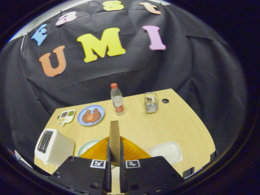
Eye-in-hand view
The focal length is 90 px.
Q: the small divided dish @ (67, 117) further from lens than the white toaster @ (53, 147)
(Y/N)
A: Y
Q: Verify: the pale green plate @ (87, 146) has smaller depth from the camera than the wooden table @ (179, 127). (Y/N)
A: Y
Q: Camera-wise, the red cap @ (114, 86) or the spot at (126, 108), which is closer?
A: the red cap @ (114, 86)
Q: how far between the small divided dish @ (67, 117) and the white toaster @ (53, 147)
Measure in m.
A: approx. 0.403 metres
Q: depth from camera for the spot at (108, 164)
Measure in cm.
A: approx. 5.8 centimetres
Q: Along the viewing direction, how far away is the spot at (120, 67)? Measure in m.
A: approx. 0.687 metres
